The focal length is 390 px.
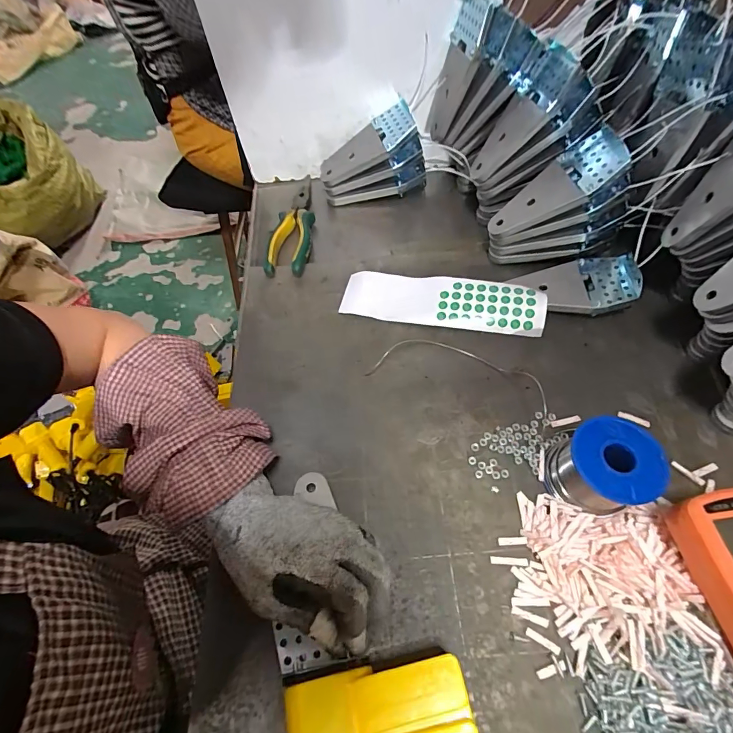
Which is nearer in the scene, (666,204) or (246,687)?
(246,687)

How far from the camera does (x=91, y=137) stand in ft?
7.163

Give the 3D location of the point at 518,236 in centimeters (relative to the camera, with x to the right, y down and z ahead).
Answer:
(17.2, -14.7, 43.5)

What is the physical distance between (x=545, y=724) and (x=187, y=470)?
30.3cm

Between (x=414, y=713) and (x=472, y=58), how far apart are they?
56.4 cm

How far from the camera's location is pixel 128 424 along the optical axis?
12.82 inches

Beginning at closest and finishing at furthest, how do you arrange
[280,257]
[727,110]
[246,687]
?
[246,687], [727,110], [280,257]

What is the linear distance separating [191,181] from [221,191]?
81mm

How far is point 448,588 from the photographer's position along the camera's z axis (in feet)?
0.996

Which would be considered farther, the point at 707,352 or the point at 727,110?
the point at 707,352

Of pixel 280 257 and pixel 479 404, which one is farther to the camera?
pixel 280 257

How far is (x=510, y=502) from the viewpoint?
1.085 feet

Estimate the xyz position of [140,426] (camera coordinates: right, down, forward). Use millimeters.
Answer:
(-191, 51, 327)

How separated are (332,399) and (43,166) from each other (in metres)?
1.670

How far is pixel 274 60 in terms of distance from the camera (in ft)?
1.492

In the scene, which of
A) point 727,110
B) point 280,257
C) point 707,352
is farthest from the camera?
point 280,257

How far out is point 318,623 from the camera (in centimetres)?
25.1

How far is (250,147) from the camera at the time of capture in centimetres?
53.9

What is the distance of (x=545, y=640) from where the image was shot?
0.281 meters

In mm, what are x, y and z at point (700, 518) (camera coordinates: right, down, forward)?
(226, 103, 260)

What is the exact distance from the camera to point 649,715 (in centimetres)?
25.1

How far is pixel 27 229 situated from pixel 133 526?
143.9 cm

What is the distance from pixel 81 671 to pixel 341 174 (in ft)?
1.748
